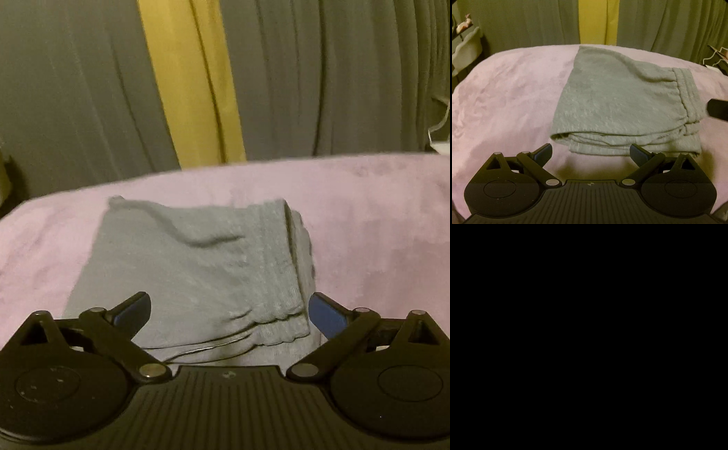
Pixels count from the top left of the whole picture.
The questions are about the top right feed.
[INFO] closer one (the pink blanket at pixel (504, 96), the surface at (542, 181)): The surface at (542, 181)
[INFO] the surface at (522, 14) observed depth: 81.3 centimeters
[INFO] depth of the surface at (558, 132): 20.8 centimeters
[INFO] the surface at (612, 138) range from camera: 20.2 centimeters
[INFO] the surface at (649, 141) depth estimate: 19.6 centimeters
